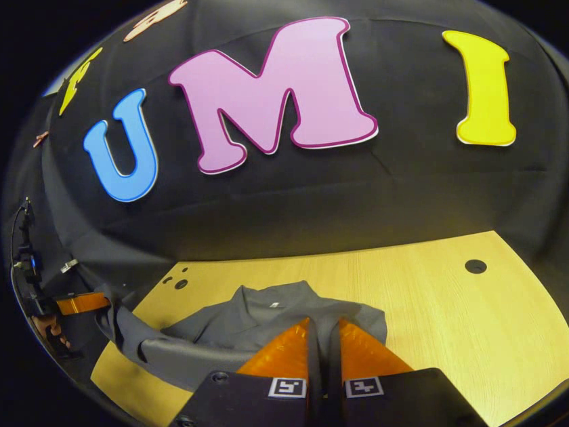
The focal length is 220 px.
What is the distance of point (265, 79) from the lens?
0.963 feet

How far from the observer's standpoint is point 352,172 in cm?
37.0

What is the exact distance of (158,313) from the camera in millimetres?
483

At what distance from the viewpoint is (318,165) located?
1.225ft

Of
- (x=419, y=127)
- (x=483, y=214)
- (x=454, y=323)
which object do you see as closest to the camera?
(x=454, y=323)

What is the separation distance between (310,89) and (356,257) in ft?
1.370

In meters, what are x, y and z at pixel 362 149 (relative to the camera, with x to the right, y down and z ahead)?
(0.129, -0.126, 0.339)

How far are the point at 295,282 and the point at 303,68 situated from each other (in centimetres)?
48.4

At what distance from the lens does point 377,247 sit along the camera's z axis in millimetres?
490

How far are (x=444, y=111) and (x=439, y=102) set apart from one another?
0.78 inches

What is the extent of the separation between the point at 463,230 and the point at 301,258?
431 millimetres

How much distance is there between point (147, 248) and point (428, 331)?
822 mm

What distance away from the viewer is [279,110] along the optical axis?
32.2cm

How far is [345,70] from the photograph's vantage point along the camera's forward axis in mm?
261

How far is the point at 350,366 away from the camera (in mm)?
73

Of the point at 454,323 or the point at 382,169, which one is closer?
the point at 454,323

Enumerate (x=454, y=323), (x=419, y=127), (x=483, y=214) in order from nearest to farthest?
(x=454, y=323) → (x=419, y=127) → (x=483, y=214)

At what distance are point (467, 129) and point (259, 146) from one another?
0.381 meters

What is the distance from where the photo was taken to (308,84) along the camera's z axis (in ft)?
0.944

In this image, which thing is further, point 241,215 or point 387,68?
point 241,215

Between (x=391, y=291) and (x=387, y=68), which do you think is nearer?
(x=387, y=68)

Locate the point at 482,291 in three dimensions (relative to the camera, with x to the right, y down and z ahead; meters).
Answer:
(0.354, 0.159, 0.246)

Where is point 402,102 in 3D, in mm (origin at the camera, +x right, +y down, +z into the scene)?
(178, -210, 270)
